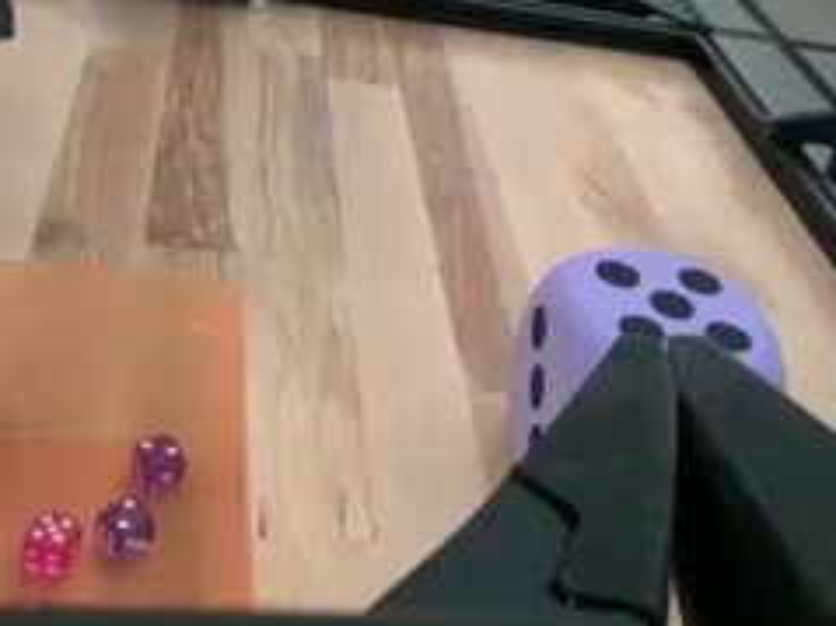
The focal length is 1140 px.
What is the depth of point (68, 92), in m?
0.583
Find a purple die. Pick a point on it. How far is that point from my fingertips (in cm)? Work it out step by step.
Where the fingertips would meet: pixel (670, 380), depth ≈ 10.9 cm
Purple die: pixel (613, 292), depth ≈ 40.3 cm
Ahead = object depth - fingertip depth = 40.3 - 10.9 = 29.4 cm
Right of the fingertips ≈ 0.9 cm
Down from the fingertips ≈ 1.9 cm
Straight-line distance = √(ahead² + right² + down²) = √(29.4² + 0.9² + 1.9²) = 29.5 cm
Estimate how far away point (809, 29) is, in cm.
357.1
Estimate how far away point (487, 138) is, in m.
0.657
